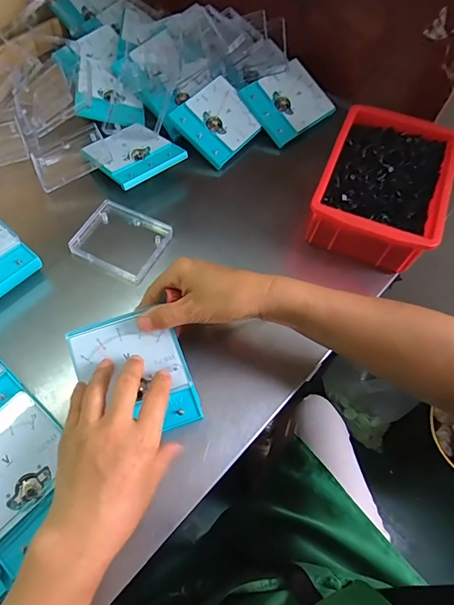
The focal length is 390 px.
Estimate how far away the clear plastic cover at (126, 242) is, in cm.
48.2
